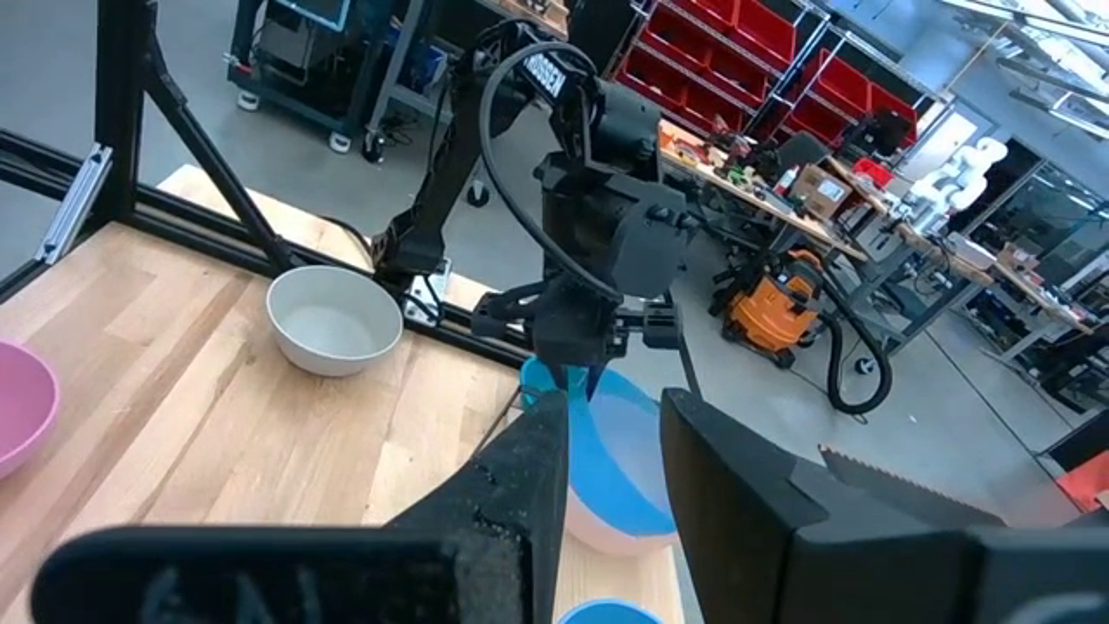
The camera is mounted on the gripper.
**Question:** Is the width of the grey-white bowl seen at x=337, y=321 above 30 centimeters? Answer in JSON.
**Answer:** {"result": false}

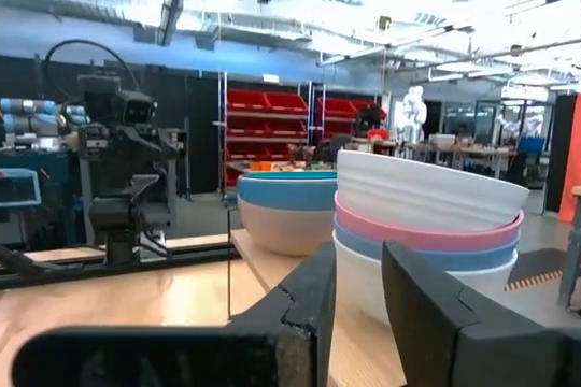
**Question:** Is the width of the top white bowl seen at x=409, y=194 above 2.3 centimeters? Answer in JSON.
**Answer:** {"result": true}

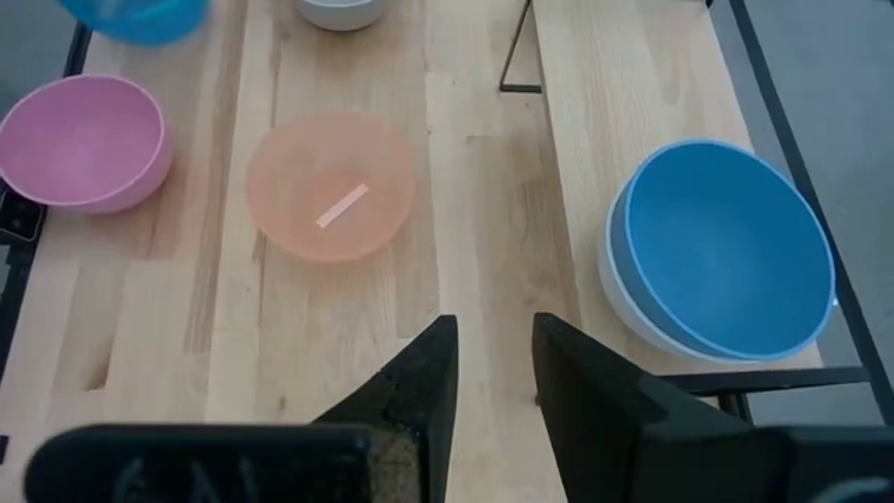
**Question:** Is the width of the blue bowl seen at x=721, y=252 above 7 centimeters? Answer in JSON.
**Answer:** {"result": true}

